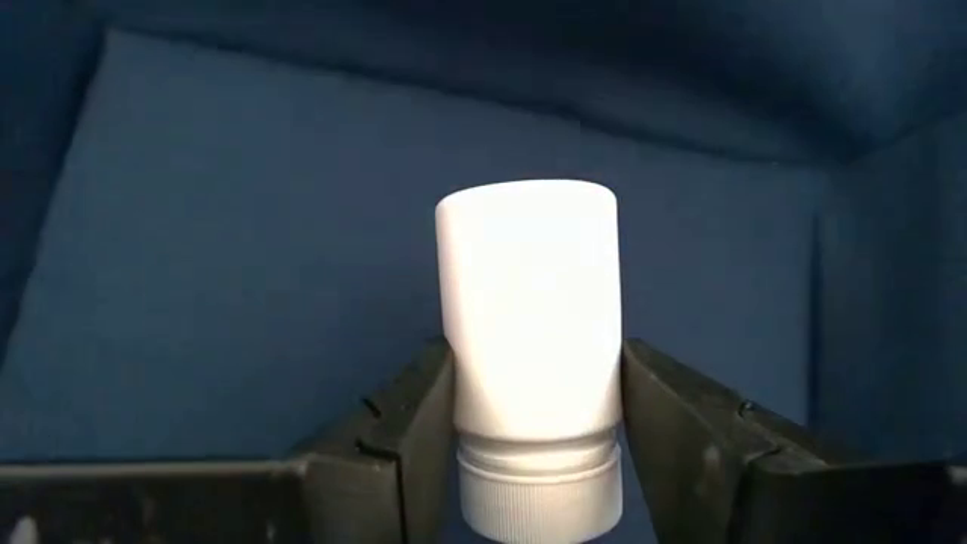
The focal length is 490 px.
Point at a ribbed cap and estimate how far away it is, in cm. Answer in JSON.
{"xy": [559, 508], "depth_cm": 9.1}
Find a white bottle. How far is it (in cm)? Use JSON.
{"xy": [525, 231], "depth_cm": 9.2}
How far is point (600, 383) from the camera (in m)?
0.095
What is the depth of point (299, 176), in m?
0.180
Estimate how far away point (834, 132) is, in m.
0.199
